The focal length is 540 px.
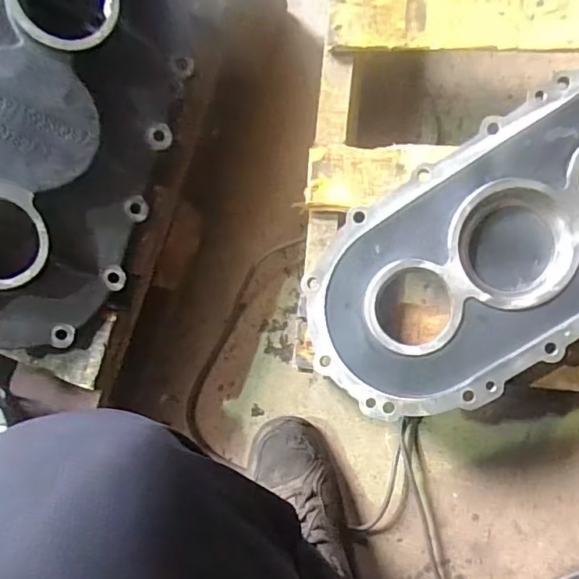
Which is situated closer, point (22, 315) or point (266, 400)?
point (22, 315)

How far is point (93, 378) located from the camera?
1.859 ft

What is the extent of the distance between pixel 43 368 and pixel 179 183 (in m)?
0.231

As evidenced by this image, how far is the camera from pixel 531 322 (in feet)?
1.559

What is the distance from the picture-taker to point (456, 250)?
0.489 m

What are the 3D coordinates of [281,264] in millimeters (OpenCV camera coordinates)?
(-5, -24, 679)

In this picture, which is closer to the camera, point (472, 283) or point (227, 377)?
point (472, 283)

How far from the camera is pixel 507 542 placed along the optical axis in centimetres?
56.5

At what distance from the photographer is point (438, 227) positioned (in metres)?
0.493

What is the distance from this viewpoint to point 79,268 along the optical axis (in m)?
0.540

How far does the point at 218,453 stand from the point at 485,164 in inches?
17.39

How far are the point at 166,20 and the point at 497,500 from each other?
23.24 inches

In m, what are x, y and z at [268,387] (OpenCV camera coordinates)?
(-0.022, 0.125, 0.664)

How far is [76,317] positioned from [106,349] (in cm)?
4.2

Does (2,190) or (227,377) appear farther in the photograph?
(227,377)

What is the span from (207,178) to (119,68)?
176 millimetres

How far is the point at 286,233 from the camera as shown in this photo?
2.317 ft

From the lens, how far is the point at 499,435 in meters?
0.587

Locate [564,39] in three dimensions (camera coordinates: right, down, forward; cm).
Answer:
(26.6, -23.4, 53.4)

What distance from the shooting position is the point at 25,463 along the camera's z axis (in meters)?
0.217

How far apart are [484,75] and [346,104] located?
0.617 ft

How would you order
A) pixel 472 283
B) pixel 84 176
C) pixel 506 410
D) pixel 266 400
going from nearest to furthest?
pixel 472 283 < pixel 84 176 < pixel 506 410 < pixel 266 400

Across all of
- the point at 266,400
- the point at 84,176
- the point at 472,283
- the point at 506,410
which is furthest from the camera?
the point at 266,400
